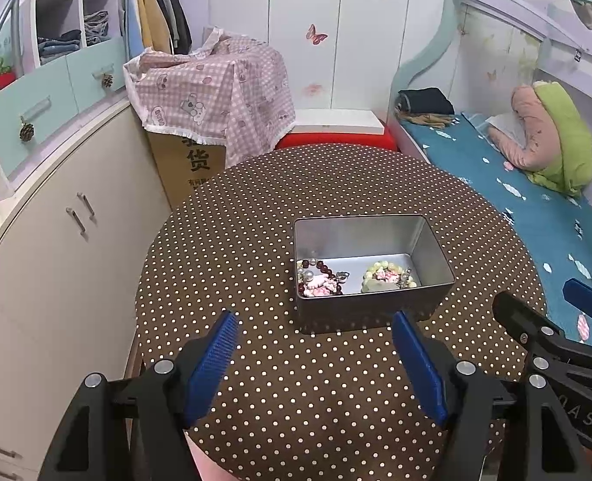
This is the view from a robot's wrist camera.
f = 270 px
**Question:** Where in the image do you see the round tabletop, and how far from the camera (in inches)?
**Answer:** (273, 410), 7.9 inches

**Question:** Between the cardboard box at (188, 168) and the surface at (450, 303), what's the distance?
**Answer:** 44.0 inches

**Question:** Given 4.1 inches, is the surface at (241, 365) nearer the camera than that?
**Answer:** no

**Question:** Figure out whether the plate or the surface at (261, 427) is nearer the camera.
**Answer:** no plate visible

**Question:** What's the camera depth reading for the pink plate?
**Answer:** not in view

